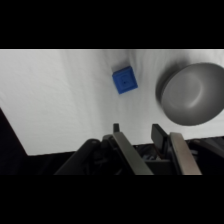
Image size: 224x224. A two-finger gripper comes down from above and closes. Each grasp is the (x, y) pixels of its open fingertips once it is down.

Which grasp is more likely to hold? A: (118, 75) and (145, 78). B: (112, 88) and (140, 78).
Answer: B

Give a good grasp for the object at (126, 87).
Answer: [[111, 84], [137, 74]]

